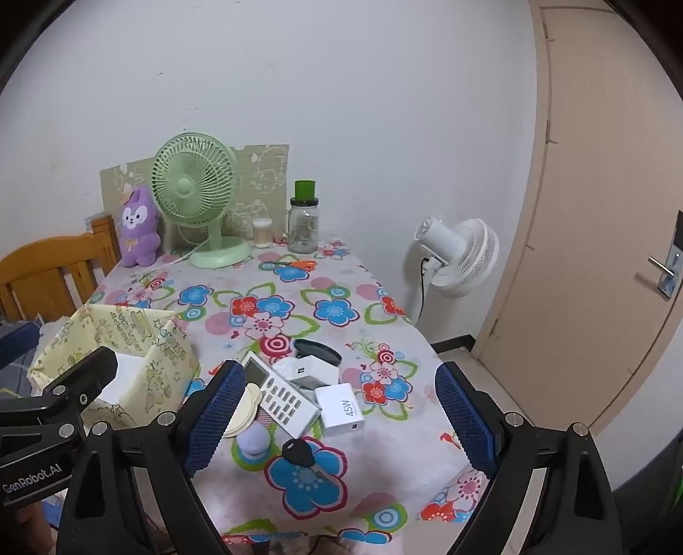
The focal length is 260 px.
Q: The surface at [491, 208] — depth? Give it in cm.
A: About 96.7 cm from the camera.
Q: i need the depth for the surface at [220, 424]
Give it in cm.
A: The camera is 8.4 cm from the surface at [220, 424].
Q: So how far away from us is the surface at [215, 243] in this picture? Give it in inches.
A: 24.7 in, roughly.
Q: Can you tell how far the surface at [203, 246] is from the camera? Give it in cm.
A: The surface at [203, 246] sits about 64.1 cm away.
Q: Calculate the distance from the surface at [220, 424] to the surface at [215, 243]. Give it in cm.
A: About 63.6 cm apart.
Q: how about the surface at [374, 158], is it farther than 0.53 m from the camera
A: Yes.
